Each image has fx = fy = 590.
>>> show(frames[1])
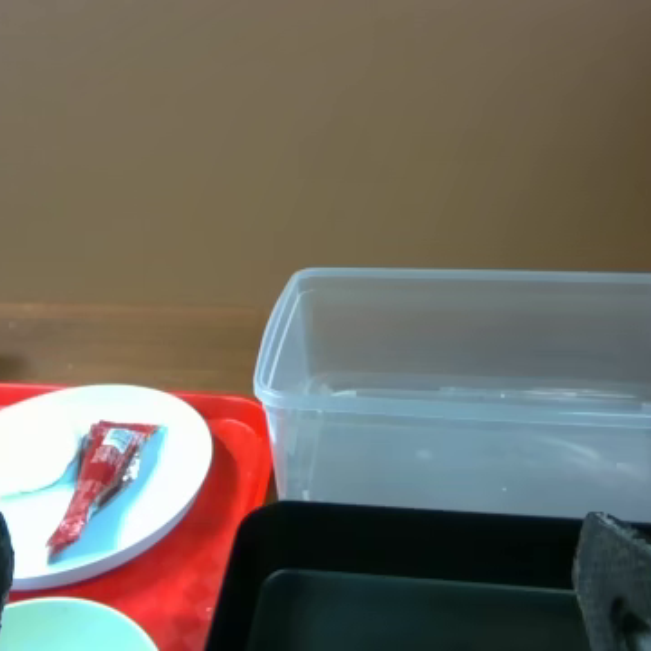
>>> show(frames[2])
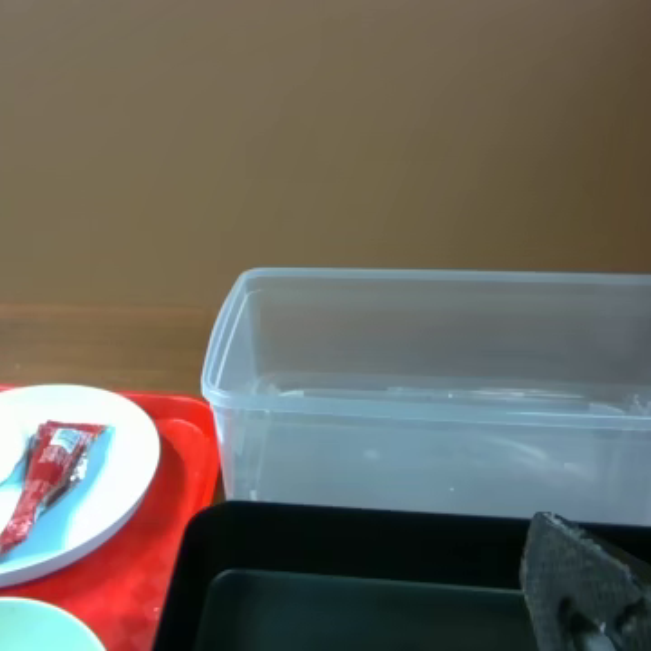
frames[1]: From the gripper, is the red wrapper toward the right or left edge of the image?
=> Left
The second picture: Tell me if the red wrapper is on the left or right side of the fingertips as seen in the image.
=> Left
